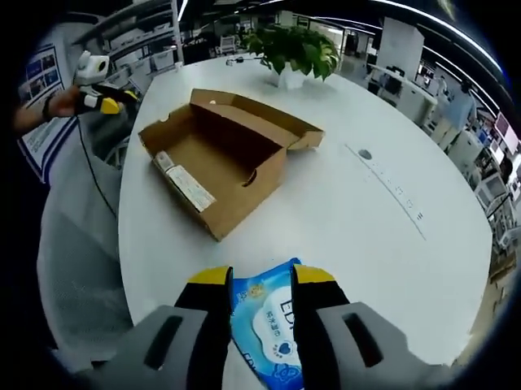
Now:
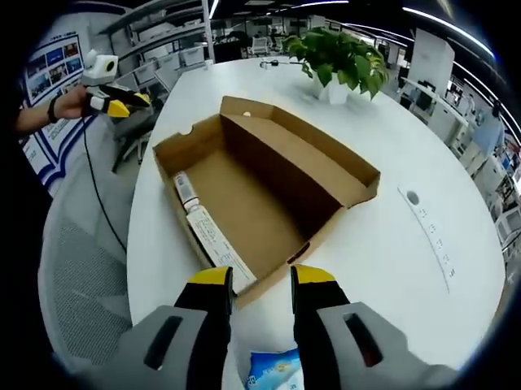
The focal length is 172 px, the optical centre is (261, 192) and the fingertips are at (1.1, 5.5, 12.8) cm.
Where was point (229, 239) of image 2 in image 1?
[199, 182]
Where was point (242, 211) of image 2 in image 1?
[211, 172]
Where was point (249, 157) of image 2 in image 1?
[215, 132]
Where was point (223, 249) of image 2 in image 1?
[195, 189]
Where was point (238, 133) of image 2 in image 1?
[206, 117]
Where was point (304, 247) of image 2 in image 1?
[253, 175]
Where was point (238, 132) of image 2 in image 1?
[206, 116]
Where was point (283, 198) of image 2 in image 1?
[243, 159]
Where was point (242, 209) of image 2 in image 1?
[211, 171]
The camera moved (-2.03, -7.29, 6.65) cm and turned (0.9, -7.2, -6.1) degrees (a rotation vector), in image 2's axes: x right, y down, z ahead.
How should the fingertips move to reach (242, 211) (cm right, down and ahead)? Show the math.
Same point in image 1: (211, 172)
Lens distortion: small
Without the rotation = (211, 172) rotated by (-0.9, 7.2, 6.1) degrees = (236, 171)
Parallax in y = 171 − 211 = -40 px
Pixels from centre = 171 − 192 = -21 px
Depth = (focal length × move down − pixels from centre × move ahead) / parallax = (172 × (-7.29) − (-21) × 6.65) / (-40) = (-1253.88 − (-139.65)) / (-40) = -1114.23 / (-40) = 27.9 cm
Right of the camera = (x − centre x) × depth / focal length = (242 − 261) × 27.9 / 172 = -3.1 cm
Down from the camera = (y − centre y) × depth / focal length = (211 − 192) × 27.9 / 172 = 3.1 cm
From the fingertips = (right, down, depth) − fingertips = (-3.1, 3.1, 27.9) − (1.1, 5.5, 12.8) = (-4.2, -2.4, 15.1) cm
Would closing now pinch that exact spot? no
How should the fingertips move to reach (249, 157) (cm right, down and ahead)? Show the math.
Same point in image 1: (215, 132)
Lens distortion: too large to triangulate
Estimated depth ≈ 30.3 cm
Right of the camera = (x − centre x) × depth / focal length = (249 − 261) × 30.3 / 172 = -2.1 cm
Down from the camera = (y − centre y) × depth / focal length = (157 − 192) × 30.3 / 172 = -6.2 cm
From the fingertips = (right, down, depth) − fingertips = (-2.1, -6.2, 30.3) − (1.1, 5.5, 12.8) = (-3.2, -11.7, 17.5) cm
Would closing now pinch that exact spot? no
